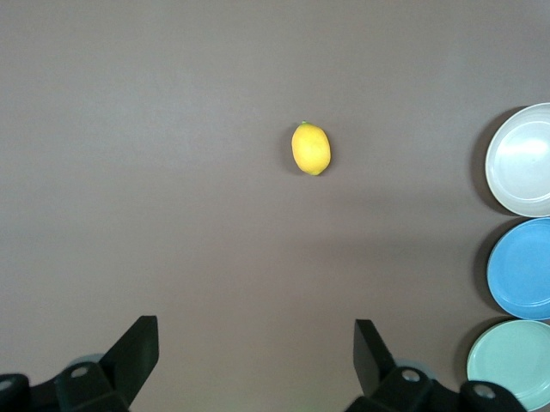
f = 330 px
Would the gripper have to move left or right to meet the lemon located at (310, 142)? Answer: Right
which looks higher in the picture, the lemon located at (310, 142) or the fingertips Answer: The lemon located at (310, 142)
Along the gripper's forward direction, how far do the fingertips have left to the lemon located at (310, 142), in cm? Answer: 39.8 centimeters
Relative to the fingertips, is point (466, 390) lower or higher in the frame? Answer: Lower
